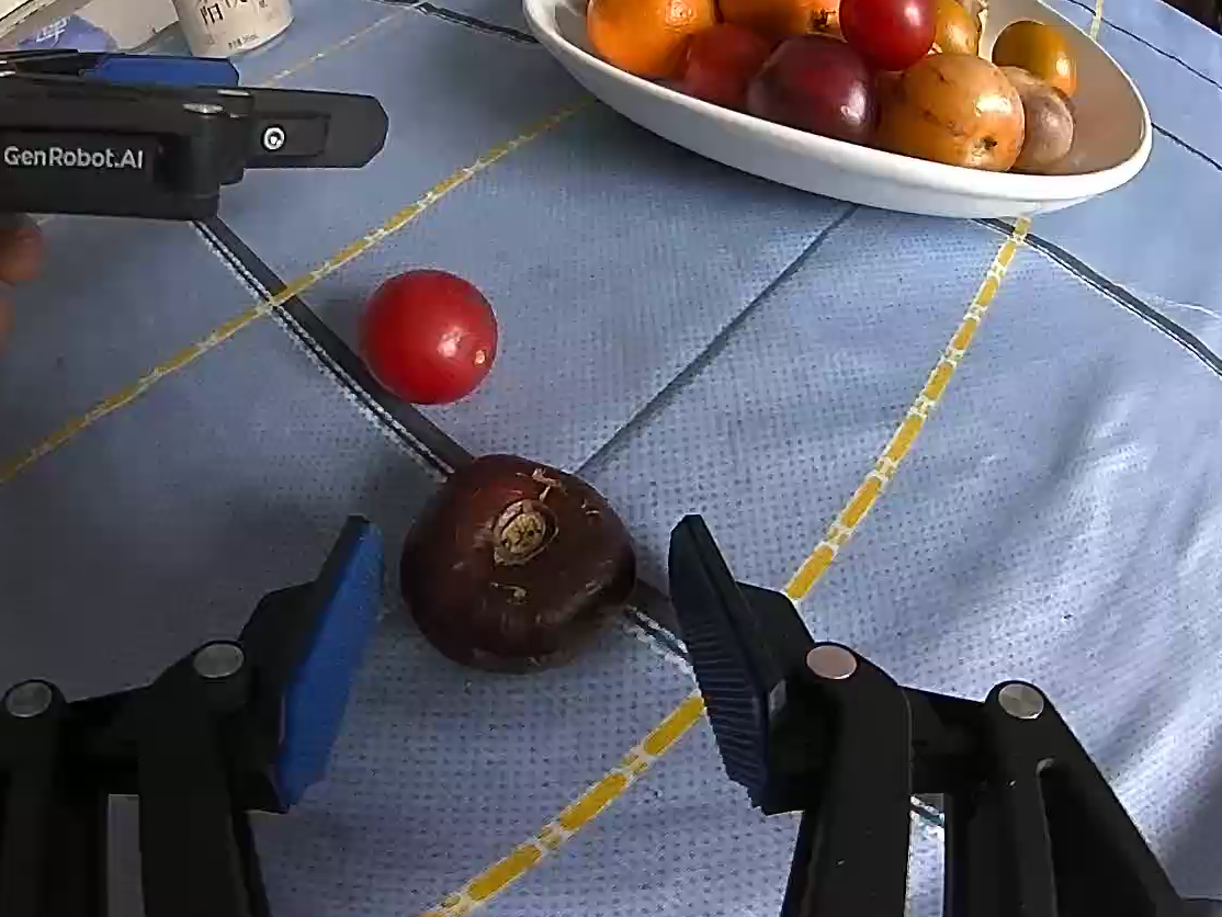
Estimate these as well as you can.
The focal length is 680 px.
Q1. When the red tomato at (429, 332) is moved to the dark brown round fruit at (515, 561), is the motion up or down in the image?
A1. down

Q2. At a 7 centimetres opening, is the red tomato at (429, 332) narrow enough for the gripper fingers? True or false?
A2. true

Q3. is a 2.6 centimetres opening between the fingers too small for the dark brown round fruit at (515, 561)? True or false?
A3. true

